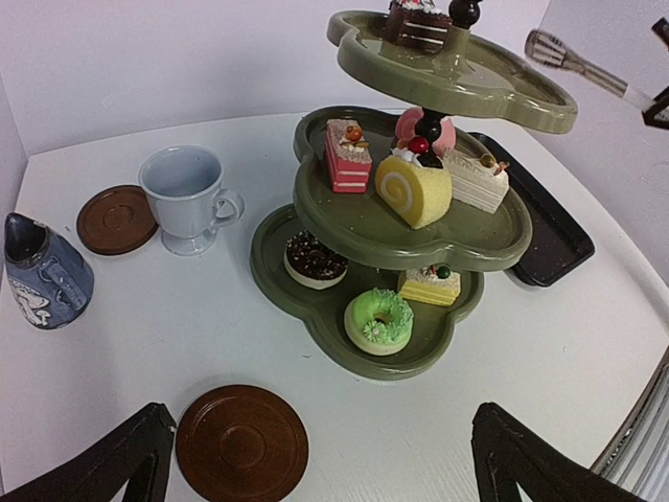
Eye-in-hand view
If the arm was aimed at the yellow roll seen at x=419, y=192 but stopped at the white mug, on which side of its target did it miss, left or right?
left
If this photo were rotated 180 degrees, would the white mug end up to the right or left of the yellow roll?
right
